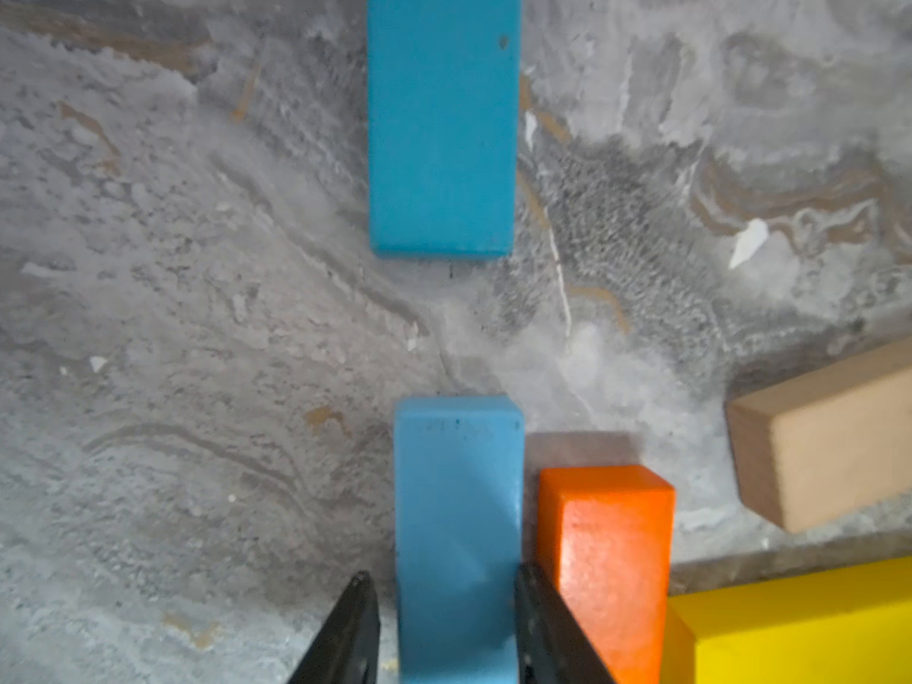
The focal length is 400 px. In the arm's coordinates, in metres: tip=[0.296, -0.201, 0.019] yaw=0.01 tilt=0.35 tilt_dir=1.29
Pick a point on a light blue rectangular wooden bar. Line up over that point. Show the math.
Light blue rectangular wooden bar: pixel (457, 516)
Where the gripper would land: (446, 582)
Gap right in the image ≈ 0.001 m
Gap up in the image ≈ 0.020 m
Image right, in the arm's axes = (cos(yaw), sin(yaw)) = (cos(0.01), sin(0.01)) = (1.000, 0.010)
Image up, in the arm's axes = (-sin(yaw), cos(yaw)) = (-0.010, 1.000)
Move = gap right × image right + gap up × image up = 0.001 × (1.000, 0.010) + 0.020 × (-0.010, 1.000) = (0.001, 0.020) m
New position = tip + move = (0.296, -0.201) + (0.001, 0.020) = (0.297, -0.181) m
Length of the move = √(0.001² + 0.020²) = 0.02002 m
Lined up before the move (within 0.02 m)? 0.02002 ≥ 0.02, so no
